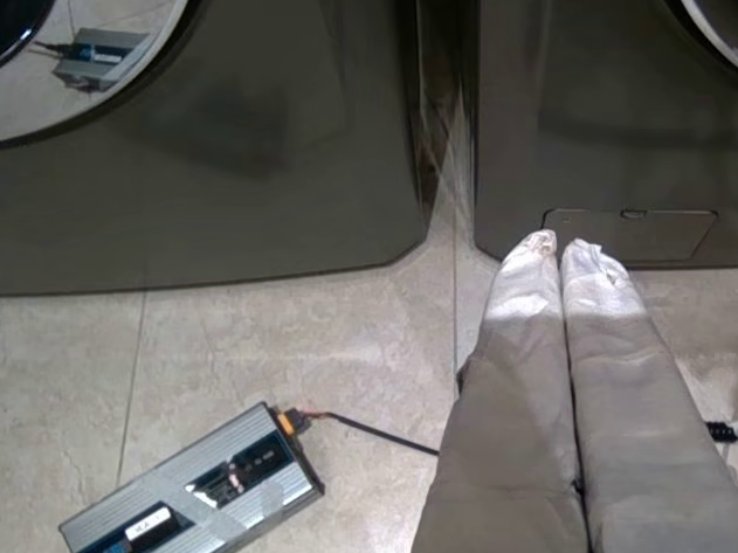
> Could you work out the distance between point (381, 336) and point (413, 482), in inches? No need to be exact. Just the number.
6
> Tell me the distance from the viewpoint to point (233, 61). (Unit: inches) No need to be exact. Just the number.
21
> Tell me if point (512, 209) is farther away than point (381, 336). Return a boolean.
false
> Give an estimate of the distance between point (66, 193) and point (559, 133). (Unit: inches) No need to be exact. Just the number.
16
> Estimate the distance from the camera to point (413, 482). (Unit: inches) No need to be exact. Just the number.
29
> How far does the camera sit from point (66, 193), in inches? No need to be exact. Just the number.
26
> At what distance from the camera does point (559, 133) appear, in inches? No need to be exact. Just the number.
23
